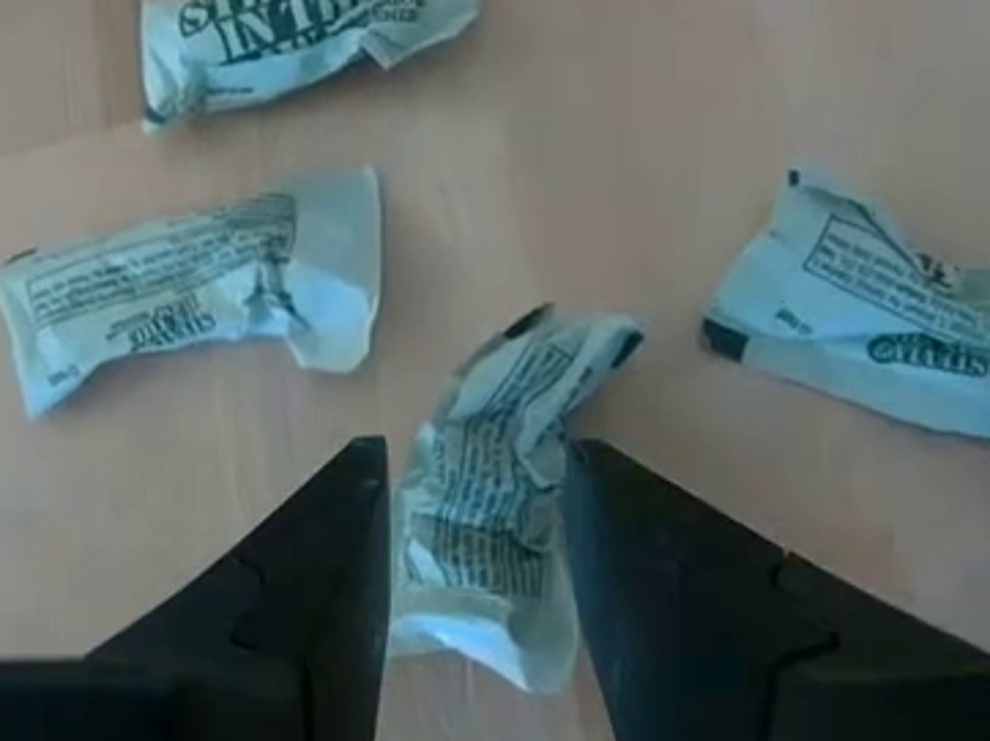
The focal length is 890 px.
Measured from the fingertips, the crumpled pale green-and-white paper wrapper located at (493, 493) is 0.5 cm away.
